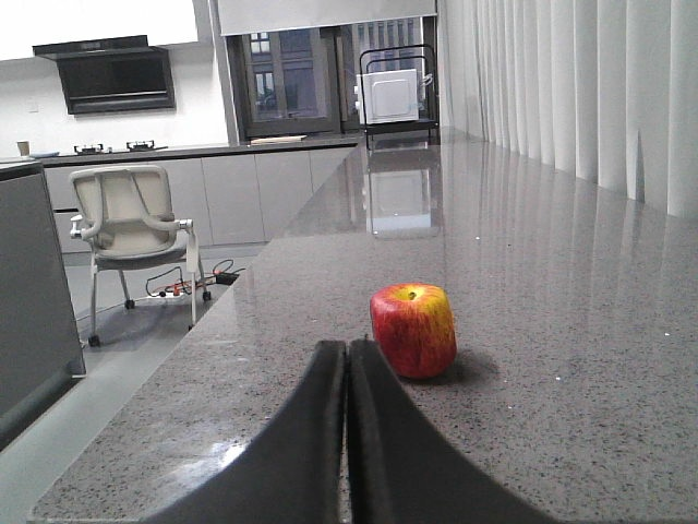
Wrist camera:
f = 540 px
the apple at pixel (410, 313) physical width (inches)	2
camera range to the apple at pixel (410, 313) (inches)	16
